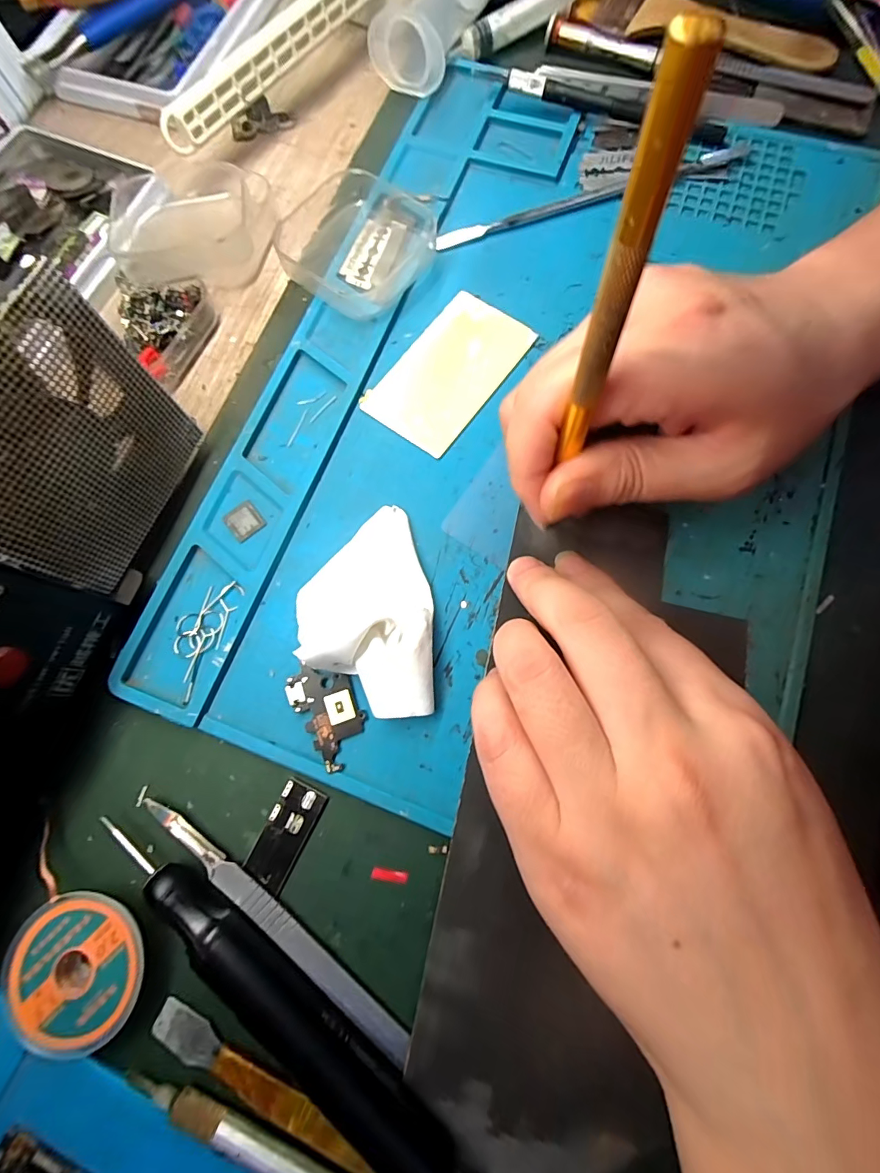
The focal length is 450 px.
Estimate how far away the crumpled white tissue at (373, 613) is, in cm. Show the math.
Edges: (383, 506), (386, 719)
True span ≈ 8.1 cm
Apparent span = √((386 - 383)² + (719 - 506)²) = 213 px
Depth = focal length · true span / apparent span = 450 · 8.1 / 213 = 17.1 cm
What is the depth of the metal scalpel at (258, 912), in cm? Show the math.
Edges: (143, 790), (407, 1054)
True span ≈ 12.7 cm
Apparent span = √((407 - 143)² + (1054 - 790)²) = 373 px
Depth = focal length · true span / apparent span = 450 · 12.7 / 373 = 15.3 cm
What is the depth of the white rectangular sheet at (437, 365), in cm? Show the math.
Edges: (498, 308), (395, 433)
True span ≈ 7.4 cm
Apparent span = √((498 - 395)² + (433 - 308)²) = 162 px
Depth = focal length · true span / apparent span = 450 · 7.4 / 162 = 20.6 cm
